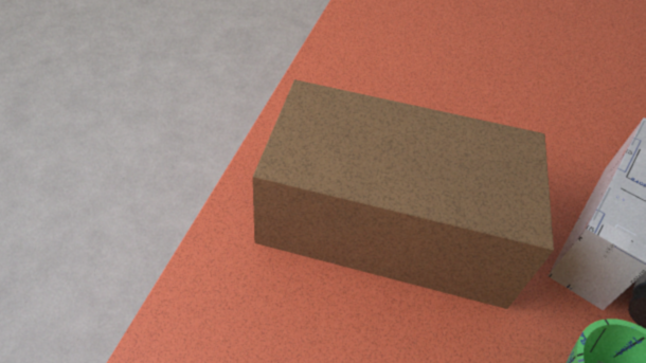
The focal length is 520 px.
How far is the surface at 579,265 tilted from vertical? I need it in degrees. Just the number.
0
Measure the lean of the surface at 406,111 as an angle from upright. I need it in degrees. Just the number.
90
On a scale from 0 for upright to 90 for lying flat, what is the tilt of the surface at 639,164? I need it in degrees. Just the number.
90
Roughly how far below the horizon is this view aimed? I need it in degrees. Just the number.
51
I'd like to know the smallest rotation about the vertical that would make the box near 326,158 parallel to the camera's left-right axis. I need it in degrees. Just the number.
13
